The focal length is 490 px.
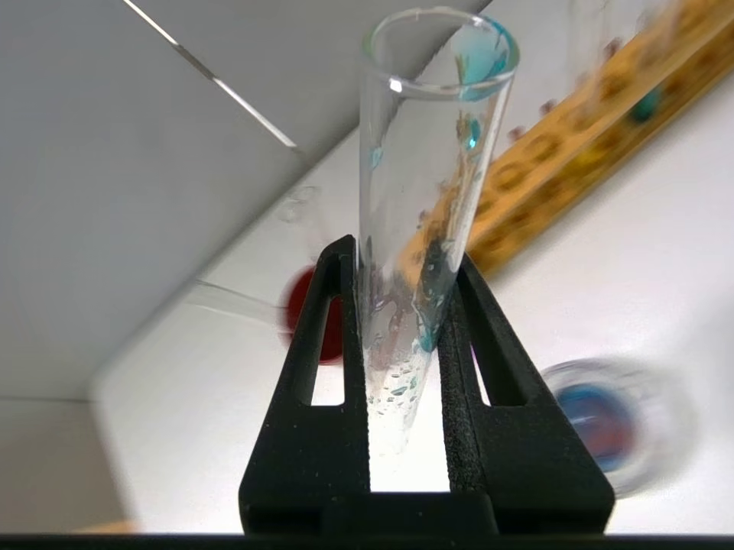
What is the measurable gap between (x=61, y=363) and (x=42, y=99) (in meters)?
0.325

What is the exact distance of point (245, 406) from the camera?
1.621 feet

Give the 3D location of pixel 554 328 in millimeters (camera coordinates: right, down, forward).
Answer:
(147, 42, 391)

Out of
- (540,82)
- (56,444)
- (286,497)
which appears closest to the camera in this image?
(286,497)

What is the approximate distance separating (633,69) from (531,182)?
0.324 ft

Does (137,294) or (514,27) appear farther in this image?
(137,294)

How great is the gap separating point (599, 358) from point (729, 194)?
15.2cm

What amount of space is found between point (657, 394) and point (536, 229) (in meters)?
0.148

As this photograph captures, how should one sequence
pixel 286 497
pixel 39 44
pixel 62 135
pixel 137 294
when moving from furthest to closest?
pixel 137 294 → pixel 62 135 → pixel 39 44 → pixel 286 497

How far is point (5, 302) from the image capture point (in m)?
0.445

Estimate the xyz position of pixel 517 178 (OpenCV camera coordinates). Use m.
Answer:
(0.104, -0.067, 0.343)

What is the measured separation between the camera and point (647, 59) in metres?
0.327

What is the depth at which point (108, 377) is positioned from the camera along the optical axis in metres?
0.589

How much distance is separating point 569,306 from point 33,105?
42.6cm

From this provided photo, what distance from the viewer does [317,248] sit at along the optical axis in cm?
50.0

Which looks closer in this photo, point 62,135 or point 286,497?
point 286,497

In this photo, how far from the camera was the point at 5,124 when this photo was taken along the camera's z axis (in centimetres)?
34.0

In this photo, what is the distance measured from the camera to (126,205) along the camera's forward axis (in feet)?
1.453

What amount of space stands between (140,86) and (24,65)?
0.077 metres

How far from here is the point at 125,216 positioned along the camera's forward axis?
17.81 inches

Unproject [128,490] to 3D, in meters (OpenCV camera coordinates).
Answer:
(-0.265, 0.240, 0.538)

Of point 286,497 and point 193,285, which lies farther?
point 193,285

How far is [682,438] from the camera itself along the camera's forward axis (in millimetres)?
340
